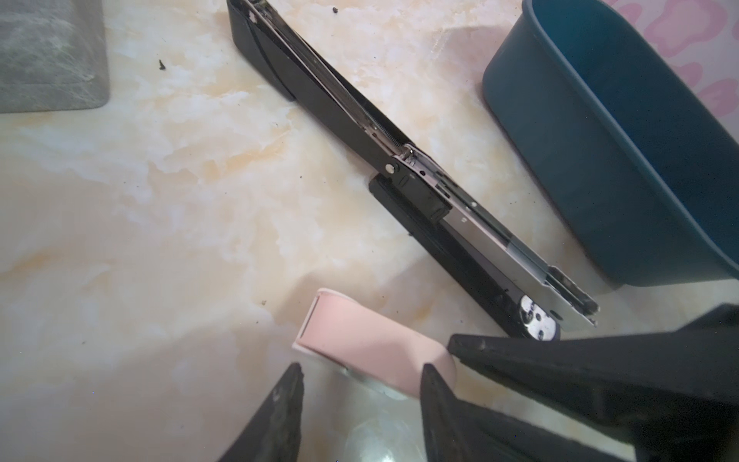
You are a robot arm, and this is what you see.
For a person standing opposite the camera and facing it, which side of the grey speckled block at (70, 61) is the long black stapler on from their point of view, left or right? left
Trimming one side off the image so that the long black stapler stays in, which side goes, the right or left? left
